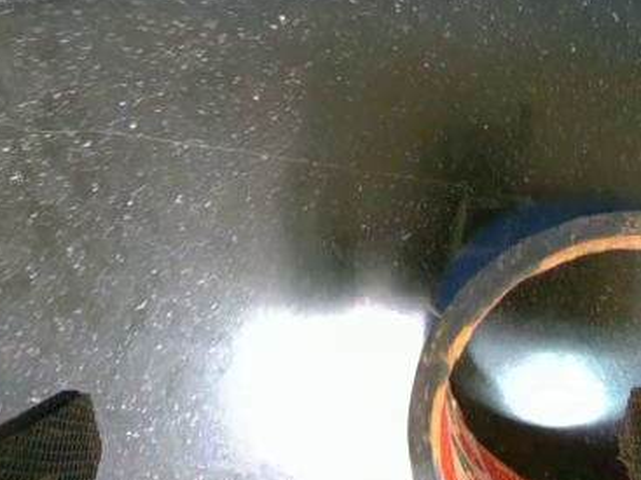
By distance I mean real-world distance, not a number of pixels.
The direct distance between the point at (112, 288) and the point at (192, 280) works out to 28 mm.
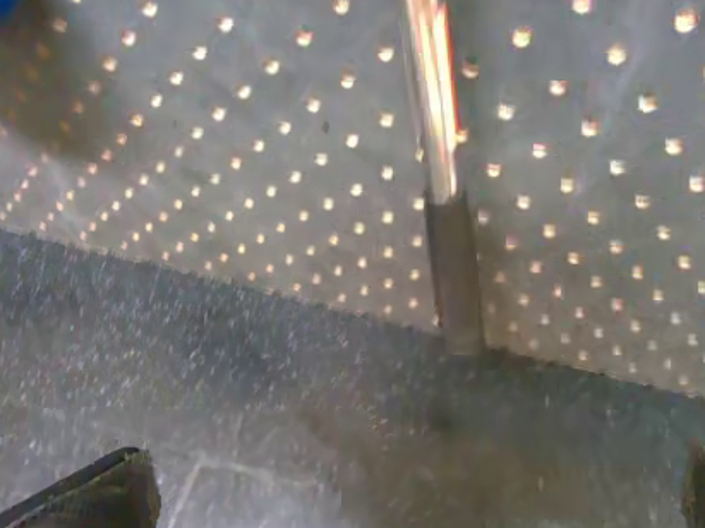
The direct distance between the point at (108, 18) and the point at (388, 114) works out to 96 mm.
